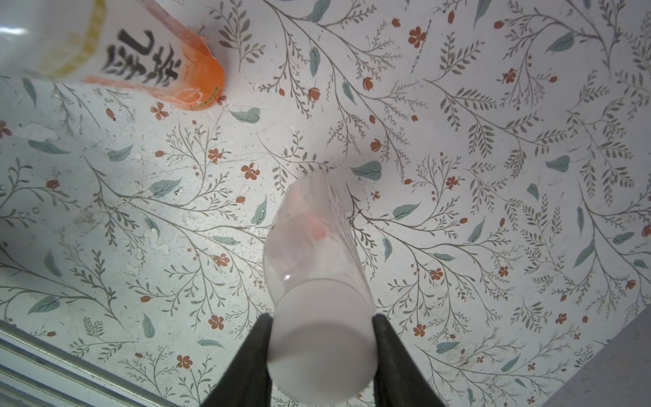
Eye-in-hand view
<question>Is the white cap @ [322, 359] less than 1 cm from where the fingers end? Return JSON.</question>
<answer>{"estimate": false}</answer>
